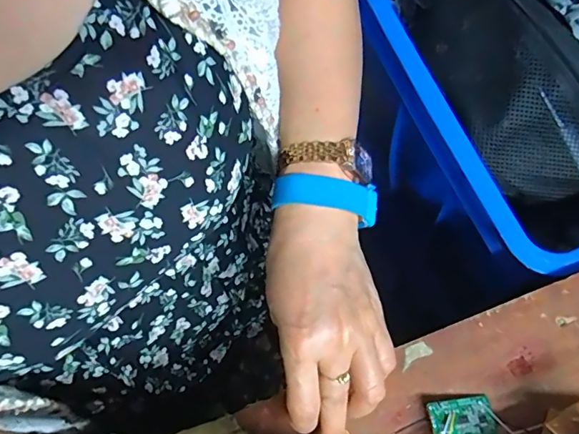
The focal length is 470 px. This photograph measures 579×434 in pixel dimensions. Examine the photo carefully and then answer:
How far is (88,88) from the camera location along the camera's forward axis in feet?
0.634

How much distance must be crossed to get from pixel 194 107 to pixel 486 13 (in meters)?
0.336

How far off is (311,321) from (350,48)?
20.3 cm

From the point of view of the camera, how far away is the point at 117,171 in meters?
0.210

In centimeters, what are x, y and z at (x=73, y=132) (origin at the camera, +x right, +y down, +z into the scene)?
(-8.5, -3.3, 19.5)

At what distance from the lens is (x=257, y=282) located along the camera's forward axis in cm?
43.1

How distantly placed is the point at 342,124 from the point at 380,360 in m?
0.157

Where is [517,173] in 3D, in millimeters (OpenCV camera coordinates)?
(221, -42, 435)

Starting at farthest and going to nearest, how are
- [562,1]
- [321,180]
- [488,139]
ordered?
[562,1] → [488,139] → [321,180]

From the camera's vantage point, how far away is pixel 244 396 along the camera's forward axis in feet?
1.335

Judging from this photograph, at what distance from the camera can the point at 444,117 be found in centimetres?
40.2

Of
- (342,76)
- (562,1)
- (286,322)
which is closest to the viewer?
(286,322)

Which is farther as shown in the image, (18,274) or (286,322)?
(286,322)

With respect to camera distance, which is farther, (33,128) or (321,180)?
(321,180)

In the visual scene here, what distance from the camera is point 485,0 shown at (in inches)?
16.94

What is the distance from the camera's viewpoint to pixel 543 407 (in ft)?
0.967

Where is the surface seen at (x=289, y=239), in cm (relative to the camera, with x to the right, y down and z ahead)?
(0.1, 1.4, 28.3)

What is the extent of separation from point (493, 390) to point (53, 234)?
0.924 ft

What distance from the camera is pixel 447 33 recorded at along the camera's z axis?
0.448 m

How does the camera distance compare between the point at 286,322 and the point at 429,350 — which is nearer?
the point at 286,322

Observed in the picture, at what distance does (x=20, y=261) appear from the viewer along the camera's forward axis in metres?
0.199

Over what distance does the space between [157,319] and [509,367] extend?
25.2 cm

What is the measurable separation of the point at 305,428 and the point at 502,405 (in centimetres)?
13.7
